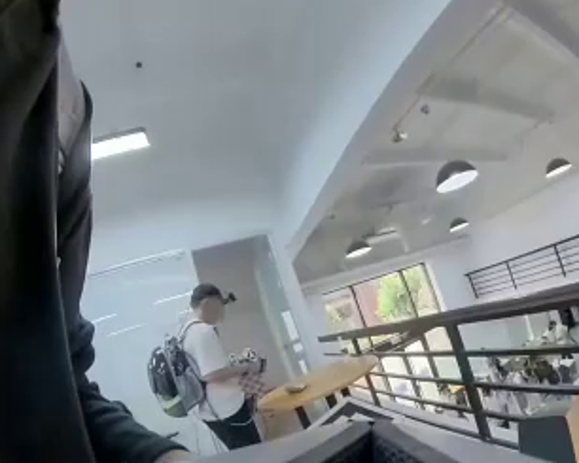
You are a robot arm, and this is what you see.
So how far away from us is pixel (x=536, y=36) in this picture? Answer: Roughly 7.4 ft
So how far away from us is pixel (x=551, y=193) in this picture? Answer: Roughly 13.2 ft
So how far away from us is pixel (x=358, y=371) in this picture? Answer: Roughly 5.0 ft
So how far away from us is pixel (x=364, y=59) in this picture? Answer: Roughly 4.5 ft
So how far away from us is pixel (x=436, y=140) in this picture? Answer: Roughly 13.3 ft
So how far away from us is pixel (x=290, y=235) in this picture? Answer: Roughly 9.9 ft
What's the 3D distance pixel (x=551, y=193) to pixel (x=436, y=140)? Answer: Roughly 8.9 ft
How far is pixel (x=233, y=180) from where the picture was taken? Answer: Roughly 10.5 ft
